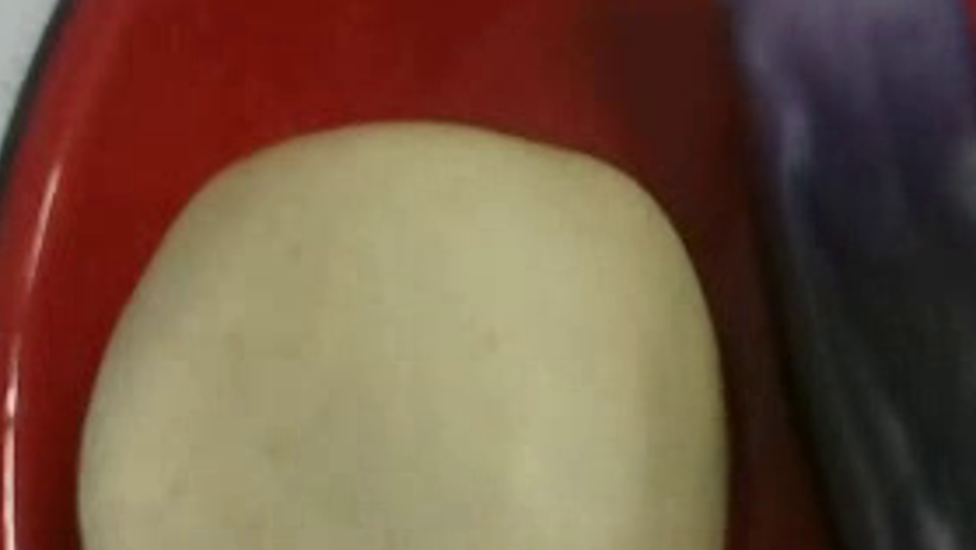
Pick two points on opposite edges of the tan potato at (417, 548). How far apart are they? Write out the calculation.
True size ≈ 7.1 cm
Endpoints: (82, 548), (725, 548)
Apparent size = 725 − 82 = 643 px
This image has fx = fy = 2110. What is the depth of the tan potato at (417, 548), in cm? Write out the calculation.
Depth = focal length × true size ÷ apparent size = 2110 × 7.1 ÷ 643 = 23.3 cm
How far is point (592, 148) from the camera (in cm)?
27.5
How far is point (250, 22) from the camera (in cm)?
26.8
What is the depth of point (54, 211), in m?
0.253
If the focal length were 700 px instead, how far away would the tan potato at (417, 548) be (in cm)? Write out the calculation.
Depth = focal length × true size ÷ apparent size = 700 × 7.1 ÷ 643 = 7.7 cm
